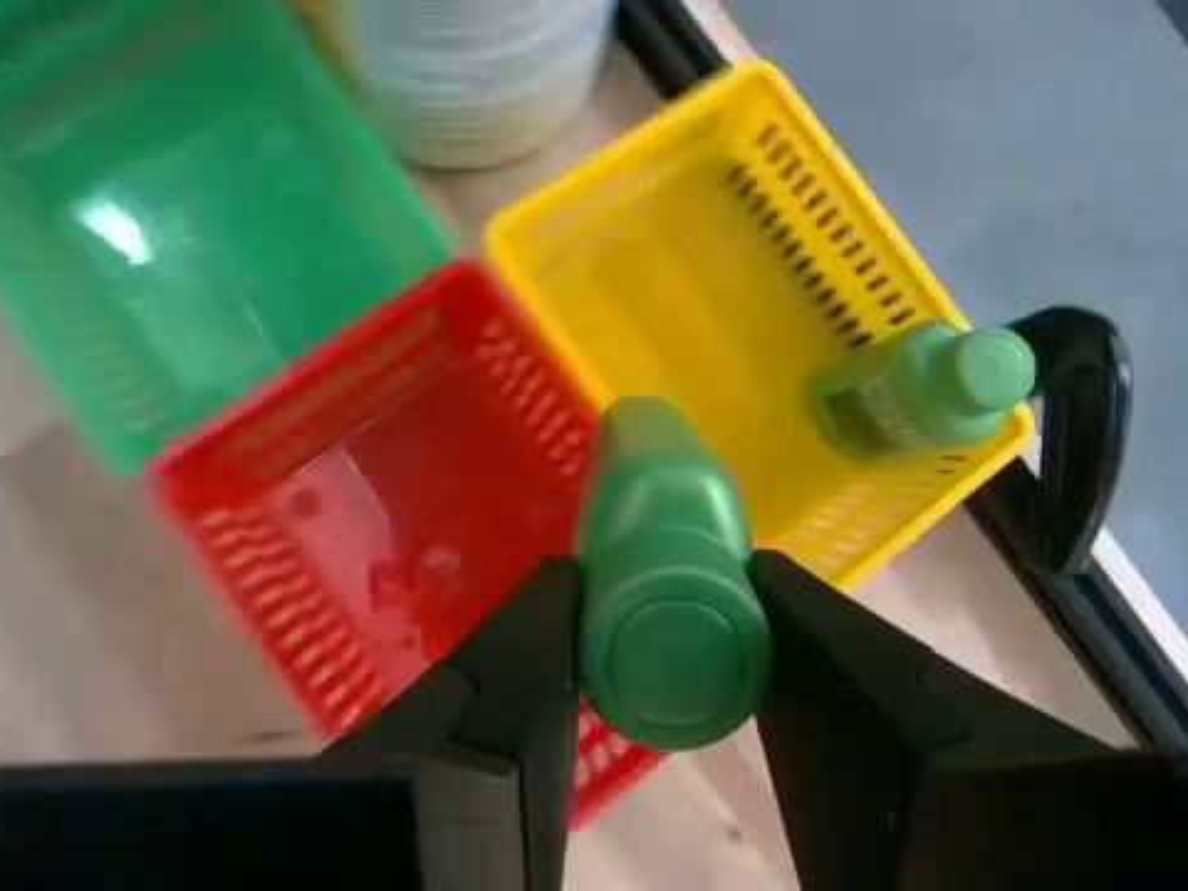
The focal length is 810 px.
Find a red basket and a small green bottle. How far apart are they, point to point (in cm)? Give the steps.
Red basket: pixel (370, 535), depth ≈ 27.6 cm
Small green bottle: pixel (659, 582), depth ≈ 8.4 cm
Offset in the image plane ≈ 8.6 cm
Depth offset = 27.6 - 8.4 = 19.2 cm
Distance = √(offset in the image plane² + depth offset²) = √(8.6² + 19.2²) = 21.0 cm
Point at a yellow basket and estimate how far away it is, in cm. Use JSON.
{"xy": [741, 273], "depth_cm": 30.3}
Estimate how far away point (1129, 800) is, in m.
0.039
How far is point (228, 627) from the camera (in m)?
0.271
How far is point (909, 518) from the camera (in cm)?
25.1
